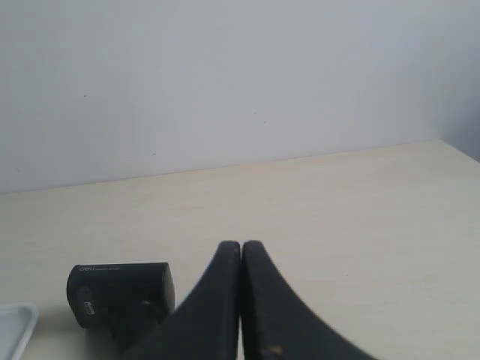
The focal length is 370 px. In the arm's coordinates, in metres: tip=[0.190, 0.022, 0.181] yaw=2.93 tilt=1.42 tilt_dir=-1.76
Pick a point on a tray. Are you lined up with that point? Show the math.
Tray: pixel (13, 330)
Spot straight below the gripper: below the picture
Error right in the picture ≈ -0.262 m
Error up in the picture ≈ 0.167 m
Picture right, in the arm's axes = (cos(yaw), sin(yaw)) = (cos(2.93), sin(2.93)) = (-0.978, 0.210)
Picture up, in the arm's axes = (-sin(yaw), cos(yaw)) = (-0.210, -0.978)
Move = error right × picture right + error up × picture up = -0.262 × (-0.978, 0.210) + 0.167 × (-0.210, -0.978) = (0.221, -0.218) m
Target = tip + move = (0.190, 0.022) + (0.221, -0.218) = (0.411, -0.196) m
Distance to move = √(0.221² + (-0.218)²) = 0.310 m
Lined up (within 0.02 m)? 0.310 ≥ 0.02, so no
